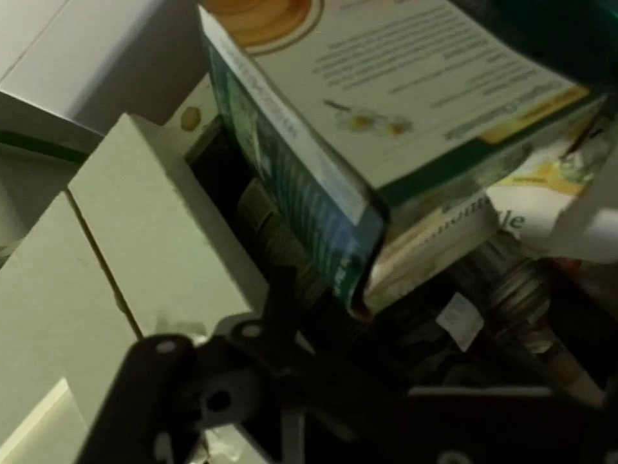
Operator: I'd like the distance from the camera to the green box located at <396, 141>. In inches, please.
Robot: Approx. 4.9 inches
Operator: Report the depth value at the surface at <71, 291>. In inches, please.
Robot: Approx. 8.1 inches
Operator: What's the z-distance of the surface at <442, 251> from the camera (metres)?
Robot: Approx. 0.153 metres
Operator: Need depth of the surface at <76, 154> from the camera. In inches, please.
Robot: Approx. 21.7 inches
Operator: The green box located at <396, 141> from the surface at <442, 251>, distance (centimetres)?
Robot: Approx. 4.7 centimetres
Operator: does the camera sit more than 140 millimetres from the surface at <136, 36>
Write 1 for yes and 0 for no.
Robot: 1
